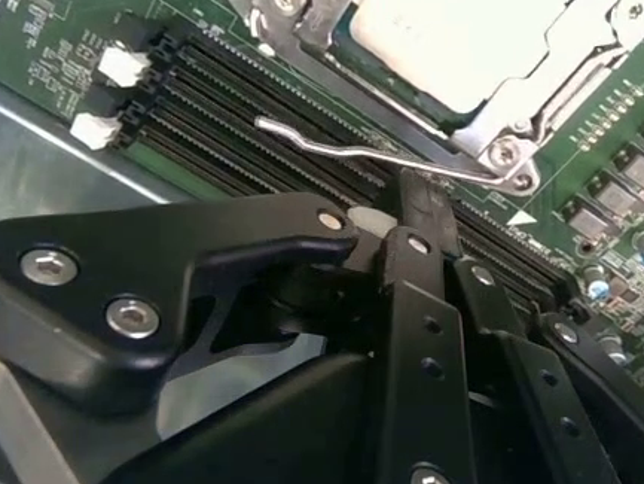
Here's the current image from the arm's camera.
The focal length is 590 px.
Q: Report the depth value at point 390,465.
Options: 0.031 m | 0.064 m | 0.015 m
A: 0.064 m
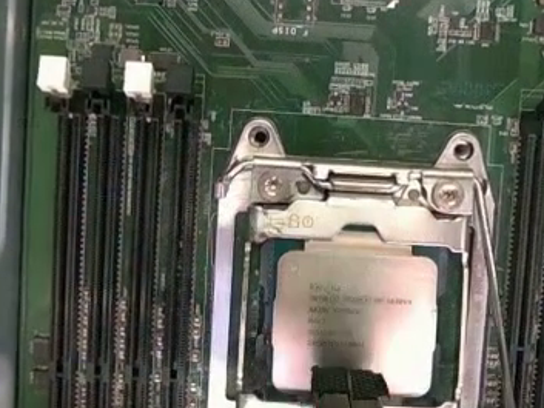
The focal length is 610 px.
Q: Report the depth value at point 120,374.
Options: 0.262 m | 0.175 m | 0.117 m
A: 0.175 m
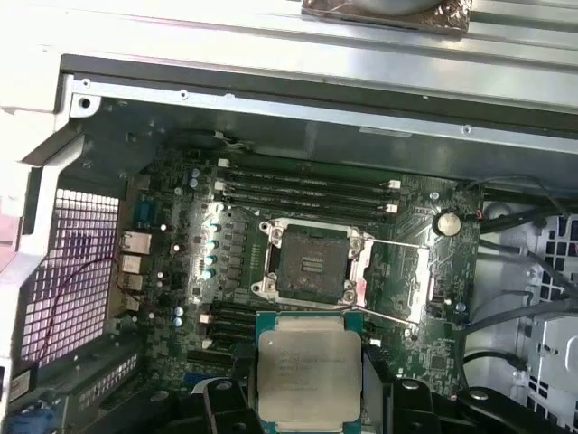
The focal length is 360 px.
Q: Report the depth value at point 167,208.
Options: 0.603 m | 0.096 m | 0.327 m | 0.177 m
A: 0.327 m
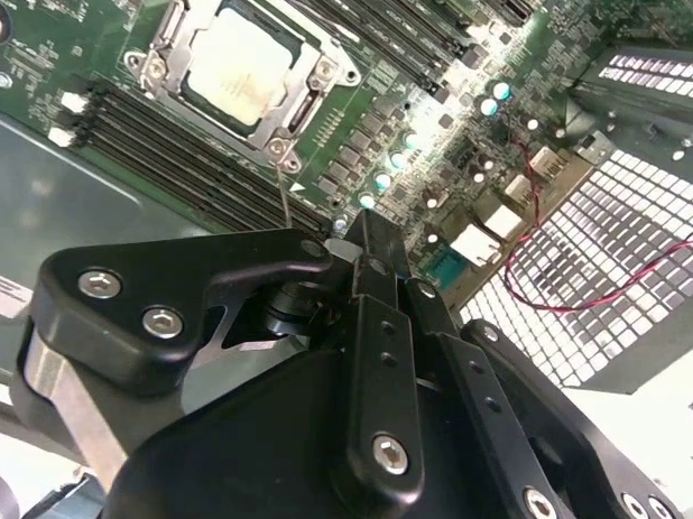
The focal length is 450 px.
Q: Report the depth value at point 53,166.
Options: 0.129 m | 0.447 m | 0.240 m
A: 0.240 m
